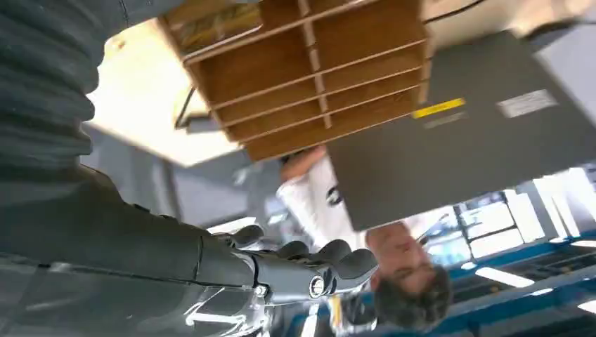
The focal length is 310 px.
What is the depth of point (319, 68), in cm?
27.3
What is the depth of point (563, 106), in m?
0.422
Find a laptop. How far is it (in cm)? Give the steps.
Pixel: (502, 131)
Endpoints: (332, 161), (564, 92)
Apparent size = sqrt((564 - 332)^2 + (161 - 92)^2) = 242 px
Actual size: about 34.6 cm
Distance from the camera = focal length * actual size / apparent size = 310 * 34.6 / 242 = 44.3 cm
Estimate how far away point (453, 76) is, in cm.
47.5
